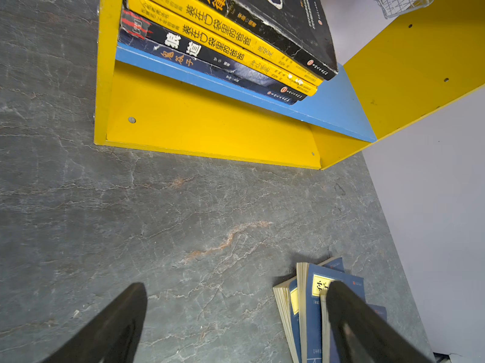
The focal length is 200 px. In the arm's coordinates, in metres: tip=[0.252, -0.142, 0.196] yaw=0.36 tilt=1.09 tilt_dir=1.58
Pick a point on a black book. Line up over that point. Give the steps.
Black book: at (290, 24)
Spot straight below the gripper: (139, 301)
Offset right in the picture ≈ 0.043 m
Offset up in the picture ≈ 0.208 m
Picture right, in the arm's axes = (cos(yaw), sin(yaw)) = (cos(0.36), sin(0.36)) = (0.936, 0.352)
Picture up, in the arm's axes = (-sin(yaw), cos(yaw)) = (-0.352, 0.936)
Move = offset right × picture right + offset up × picture up = 0.043 × (0.936, 0.352) + 0.208 × (-0.352, 0.936) = (-0.033, 0.210) m
New position = tip + move = (0.252, -0.142) + (-0.033, 0.210) = (0.219, 0.068) m
Distance to move = √((-0.033)² + 0.210²) = 0.213 m
Lined up before moving (within 0.02 m)? 0.213 ≥ 0.02, so no
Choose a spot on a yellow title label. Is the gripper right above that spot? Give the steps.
Yellow title label: at (236, 35)
Spot straight below the gripper: (139, 301)
Offset right in the picture ≈ -0.003 m
Offset up in the picture ≈ 0.179 m
Picture right, in the arm's axes = (cos(yaw), sin(yaw)) = (cos(0.36), sin(0.36)) = (0.936, 0.352)
Picture up, in the arm's axes = (-sin(yaw), cos(yaw)) = (-0.352, 0.936)
Move = offset right × picture right + offset up × picture up = -0.003 × (0.936, 0.352) + 0.179 × (-0.352, 0.936) = (-0.066, 0.166) m
New position = tip + move = (0.252, -0.142) + (-0.066, 0.166) = (0.186, 0.024) m
Distance to move = √((-0.066)² + 0.166²) = 0.179 m
Lined up (within 0.02 m)? 0.179 ≥ 0.02, so no
